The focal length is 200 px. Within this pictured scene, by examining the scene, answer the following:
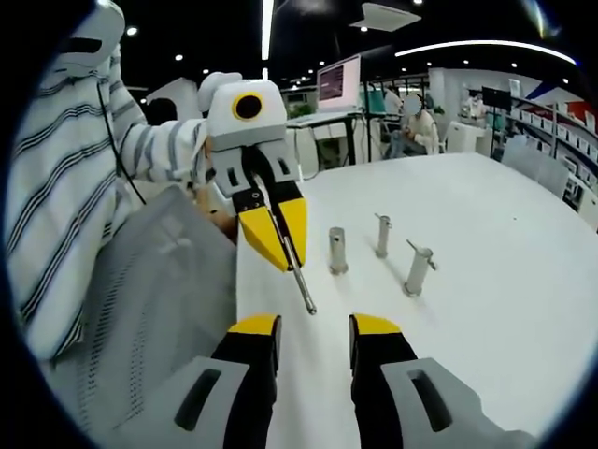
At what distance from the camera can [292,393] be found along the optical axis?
13.9 centimetres

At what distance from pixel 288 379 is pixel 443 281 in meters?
0.223

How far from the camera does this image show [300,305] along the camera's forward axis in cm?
22.9

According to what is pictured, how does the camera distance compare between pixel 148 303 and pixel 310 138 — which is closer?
pixel 148 303

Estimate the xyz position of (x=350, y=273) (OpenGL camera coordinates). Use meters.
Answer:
(0.057, -0.061, -0.260)

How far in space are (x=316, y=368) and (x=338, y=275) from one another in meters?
0.129

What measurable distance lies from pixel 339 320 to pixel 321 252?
123 millimetres

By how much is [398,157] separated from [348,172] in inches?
69.54

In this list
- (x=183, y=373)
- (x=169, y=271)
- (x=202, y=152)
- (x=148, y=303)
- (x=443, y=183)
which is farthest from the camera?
(x=443, y=183)

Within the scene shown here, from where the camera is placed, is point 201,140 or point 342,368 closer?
point 342,368

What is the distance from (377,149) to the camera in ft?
6.834

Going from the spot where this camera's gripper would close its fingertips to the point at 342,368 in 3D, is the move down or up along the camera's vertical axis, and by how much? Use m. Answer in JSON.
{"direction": "down", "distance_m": 0.073}

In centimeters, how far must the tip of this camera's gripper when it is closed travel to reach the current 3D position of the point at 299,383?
9.0

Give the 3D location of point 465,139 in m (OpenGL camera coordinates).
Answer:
(2.452, 1.389, -2.132)

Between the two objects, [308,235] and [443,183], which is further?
[443,183]

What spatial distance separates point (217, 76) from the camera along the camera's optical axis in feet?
0.439

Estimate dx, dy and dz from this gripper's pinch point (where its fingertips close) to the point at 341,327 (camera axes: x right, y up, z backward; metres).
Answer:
(0.032, -0.046, -0.070)

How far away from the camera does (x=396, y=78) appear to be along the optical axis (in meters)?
3.980

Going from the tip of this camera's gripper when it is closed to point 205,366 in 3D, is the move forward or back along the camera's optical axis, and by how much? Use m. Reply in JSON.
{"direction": "back", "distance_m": 0.073}

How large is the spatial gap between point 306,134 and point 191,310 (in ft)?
3.471

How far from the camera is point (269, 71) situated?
4055mm

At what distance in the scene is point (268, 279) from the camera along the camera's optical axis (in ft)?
0.896

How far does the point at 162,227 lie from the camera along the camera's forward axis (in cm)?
21.6

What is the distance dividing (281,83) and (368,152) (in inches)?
169.79

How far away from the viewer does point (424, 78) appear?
3.597 metres

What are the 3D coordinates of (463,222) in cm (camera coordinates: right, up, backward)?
(30.7, 1.3, -30.4)

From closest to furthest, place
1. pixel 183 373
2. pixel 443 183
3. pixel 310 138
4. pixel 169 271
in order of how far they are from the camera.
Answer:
pixel 183 373 → pixel 169 271 → pixel 443 183 → pixel 310 138
